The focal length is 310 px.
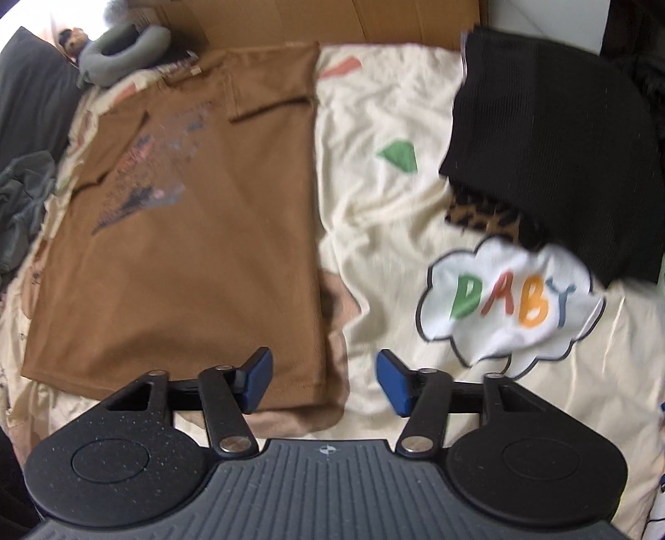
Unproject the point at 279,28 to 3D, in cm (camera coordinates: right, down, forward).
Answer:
(-11.6, -58.9, 53.7)

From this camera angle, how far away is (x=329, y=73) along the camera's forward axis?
427 millimetres

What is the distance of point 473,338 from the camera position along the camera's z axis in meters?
0.218

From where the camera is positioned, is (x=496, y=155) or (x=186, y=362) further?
(x=186, y=362)

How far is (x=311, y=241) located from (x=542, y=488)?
267 mm

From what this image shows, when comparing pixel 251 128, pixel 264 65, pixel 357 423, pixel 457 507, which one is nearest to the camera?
pixel 457 507

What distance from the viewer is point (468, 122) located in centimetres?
23.7

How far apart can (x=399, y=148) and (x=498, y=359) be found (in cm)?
24.6

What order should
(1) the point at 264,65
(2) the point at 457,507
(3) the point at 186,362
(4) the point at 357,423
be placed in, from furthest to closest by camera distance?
1. (1) the point at 264,65
2. (3) the point at 186,362
3. (4) the point at 357,423
4. (2) the point at 457,507

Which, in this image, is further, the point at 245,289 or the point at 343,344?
the point at 245,289

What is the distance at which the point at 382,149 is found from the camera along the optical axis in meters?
0.327

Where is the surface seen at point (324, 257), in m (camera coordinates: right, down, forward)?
(-0.005, -0.021, 0.277)

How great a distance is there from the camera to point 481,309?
0.739 ft

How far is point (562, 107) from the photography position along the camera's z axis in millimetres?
193

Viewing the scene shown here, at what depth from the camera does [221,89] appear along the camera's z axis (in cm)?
47.1

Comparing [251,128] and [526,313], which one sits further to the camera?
[251,128]

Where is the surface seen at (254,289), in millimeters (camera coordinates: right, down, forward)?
(-69, 8, 278)

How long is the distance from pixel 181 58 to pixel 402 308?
35.08 inches

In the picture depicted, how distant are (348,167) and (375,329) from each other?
0.187 m

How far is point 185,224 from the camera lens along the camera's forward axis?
339 mm

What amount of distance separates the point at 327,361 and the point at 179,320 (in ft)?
0.513

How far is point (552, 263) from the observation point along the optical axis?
22.2cm

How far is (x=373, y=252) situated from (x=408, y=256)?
3.0cm
